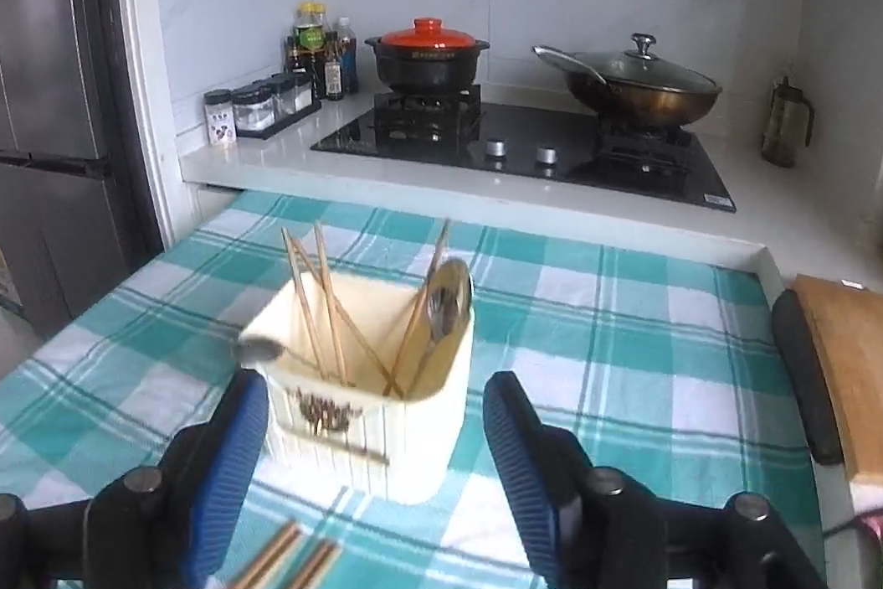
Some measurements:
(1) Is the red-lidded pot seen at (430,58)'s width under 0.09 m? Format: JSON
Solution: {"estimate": false}
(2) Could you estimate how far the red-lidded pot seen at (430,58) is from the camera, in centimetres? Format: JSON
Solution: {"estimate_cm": 92.4}
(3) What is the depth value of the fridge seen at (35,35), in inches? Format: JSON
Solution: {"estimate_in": 36.0}
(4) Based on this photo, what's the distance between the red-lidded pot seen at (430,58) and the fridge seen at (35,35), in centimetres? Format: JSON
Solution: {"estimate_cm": 88.2}
